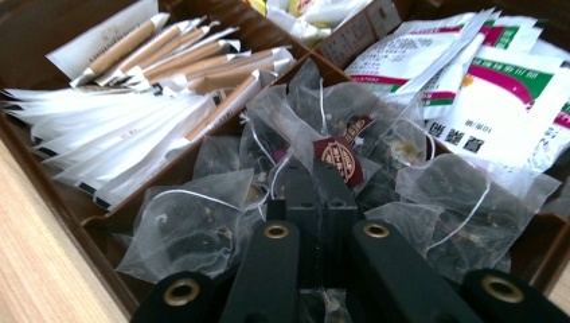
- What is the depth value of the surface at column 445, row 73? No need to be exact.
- 14 centimeters, roughly.
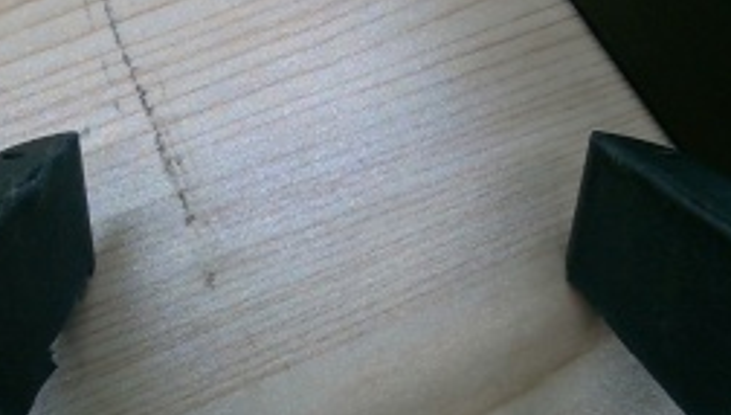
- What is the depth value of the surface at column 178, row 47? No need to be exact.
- 12 centimeters, roughly.
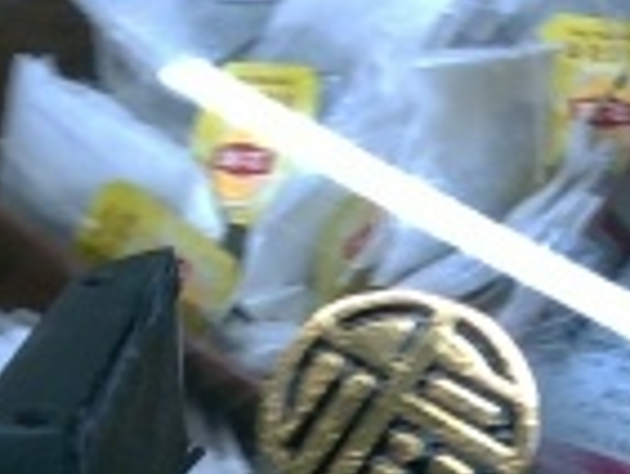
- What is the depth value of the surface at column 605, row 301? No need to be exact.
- 19 centimeters, roughly.
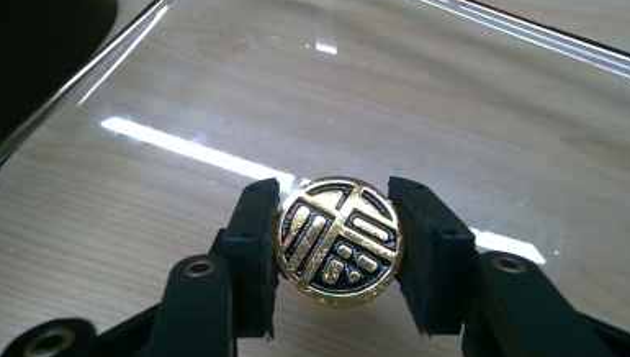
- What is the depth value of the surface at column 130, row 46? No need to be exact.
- 18 centimeters, roughly.
